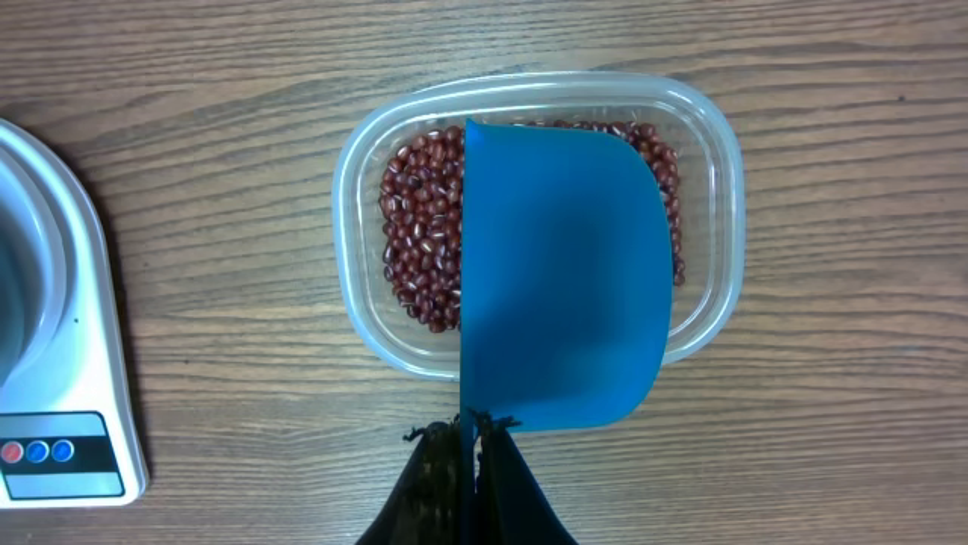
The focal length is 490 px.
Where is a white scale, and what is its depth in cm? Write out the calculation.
Location: (71, 459)
Endpoints: (74, 177), (74, 506)
Apparent size = 506 − 177 = 329 px
Real size ≈ 18.6 cm
Distance from the camera = focal length × real size ÷ apparent size = 490 × 18.6 ÷ 329 = 27.7 cm
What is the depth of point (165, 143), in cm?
26.2
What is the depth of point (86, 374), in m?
0.26
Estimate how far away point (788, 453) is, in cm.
27.9
